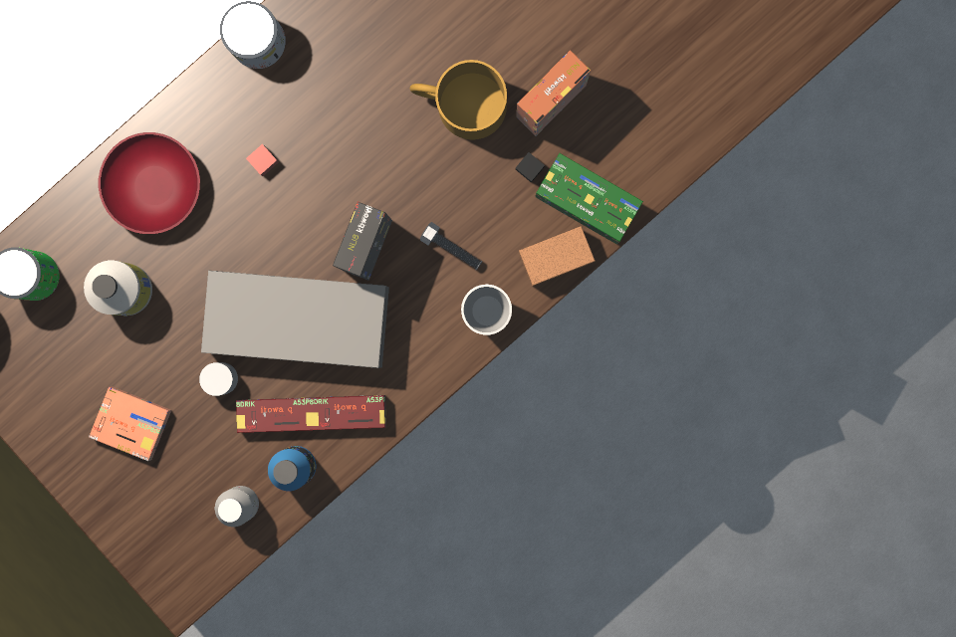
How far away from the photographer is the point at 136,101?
366.5cm

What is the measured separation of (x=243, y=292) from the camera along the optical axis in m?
2.741

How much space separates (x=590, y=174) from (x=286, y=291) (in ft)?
1.382

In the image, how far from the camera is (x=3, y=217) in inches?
144.32

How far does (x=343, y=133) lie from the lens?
2824mm

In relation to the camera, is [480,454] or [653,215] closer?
[653,215]

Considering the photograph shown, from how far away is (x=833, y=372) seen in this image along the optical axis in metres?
3.644

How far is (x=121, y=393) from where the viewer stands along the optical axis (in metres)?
2.794

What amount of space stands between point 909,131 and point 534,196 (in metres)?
1.076

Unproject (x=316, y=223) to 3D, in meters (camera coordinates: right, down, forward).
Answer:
(-0.216, -0.127, 2.823)

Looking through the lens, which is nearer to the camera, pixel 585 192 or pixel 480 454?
pixel 585 192

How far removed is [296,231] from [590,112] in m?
0.422

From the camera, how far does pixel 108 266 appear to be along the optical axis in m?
2.704

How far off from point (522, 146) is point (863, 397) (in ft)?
3.555

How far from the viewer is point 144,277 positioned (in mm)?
2787

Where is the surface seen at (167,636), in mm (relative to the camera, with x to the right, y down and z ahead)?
(-526, 539, 3587)

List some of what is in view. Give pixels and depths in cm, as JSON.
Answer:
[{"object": "cube", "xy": [262, 160], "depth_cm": 279.6}]
